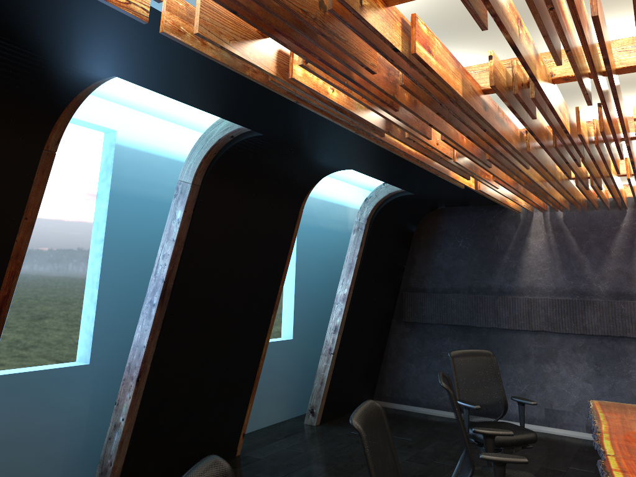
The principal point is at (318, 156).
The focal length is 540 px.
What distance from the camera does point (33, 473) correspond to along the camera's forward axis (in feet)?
14.7

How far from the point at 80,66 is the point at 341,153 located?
2539mm

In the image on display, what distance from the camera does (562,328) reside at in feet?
24.1

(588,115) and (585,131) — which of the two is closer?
(585,131)

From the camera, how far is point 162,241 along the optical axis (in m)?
4.74

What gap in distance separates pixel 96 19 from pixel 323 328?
686 cm

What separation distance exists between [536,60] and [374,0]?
42.3 inches

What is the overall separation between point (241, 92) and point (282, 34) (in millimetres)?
1200

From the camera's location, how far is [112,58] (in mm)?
3040

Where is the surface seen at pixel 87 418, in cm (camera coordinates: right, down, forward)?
(-209, 238, 495)

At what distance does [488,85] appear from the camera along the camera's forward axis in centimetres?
348

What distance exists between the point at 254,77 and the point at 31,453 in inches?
151

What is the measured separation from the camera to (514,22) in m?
2.45

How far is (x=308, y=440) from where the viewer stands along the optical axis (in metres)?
6.50

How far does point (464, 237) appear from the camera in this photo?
8.33 metres

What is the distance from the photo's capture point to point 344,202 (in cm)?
940

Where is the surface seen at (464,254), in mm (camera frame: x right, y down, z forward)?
(2222, 1491, 8273)

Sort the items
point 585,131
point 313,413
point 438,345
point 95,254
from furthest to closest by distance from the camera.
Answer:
point 438,345 → point 313,413 → point 95,254 → point 585,131

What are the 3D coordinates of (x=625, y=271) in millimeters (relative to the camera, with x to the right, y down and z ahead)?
(4022, 1494, 7119)

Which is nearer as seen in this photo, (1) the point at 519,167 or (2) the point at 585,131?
(2) the point at 585,131

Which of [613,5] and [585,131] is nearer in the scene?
[613,5]

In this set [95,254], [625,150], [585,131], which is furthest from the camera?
[625,150]

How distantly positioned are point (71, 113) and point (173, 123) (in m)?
2.56
